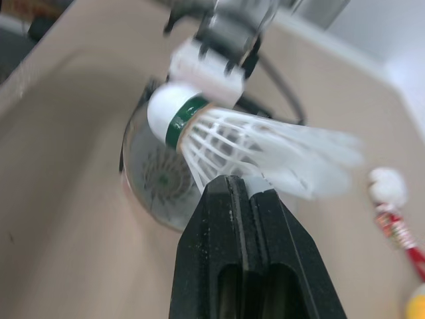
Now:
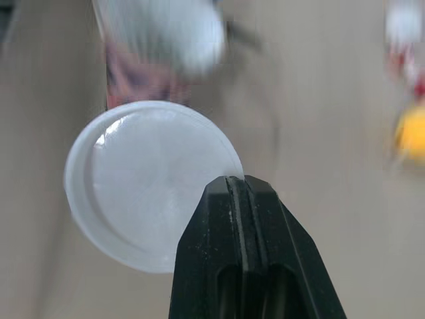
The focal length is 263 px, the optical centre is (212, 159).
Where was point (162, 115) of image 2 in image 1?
moved
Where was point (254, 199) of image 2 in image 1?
on the gripper
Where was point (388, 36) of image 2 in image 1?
[370, 195]
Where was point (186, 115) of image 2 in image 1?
moved
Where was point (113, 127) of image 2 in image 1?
moved
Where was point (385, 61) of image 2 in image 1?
[371, 223]
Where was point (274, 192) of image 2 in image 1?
on the gripper
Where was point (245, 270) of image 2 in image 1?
on the gripper
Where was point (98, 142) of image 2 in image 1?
moved
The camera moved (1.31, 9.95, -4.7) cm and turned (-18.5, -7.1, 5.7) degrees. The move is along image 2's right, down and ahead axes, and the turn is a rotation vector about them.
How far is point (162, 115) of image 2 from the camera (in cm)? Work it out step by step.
Same point in image 1: it moved, so can't triangulate
Depth by eye ≈ 10.4 cm
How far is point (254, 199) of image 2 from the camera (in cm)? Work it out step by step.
Same point in image 1: it moves with the camera, so can't triangulate
Depth by eye ≈ 7.3 cm
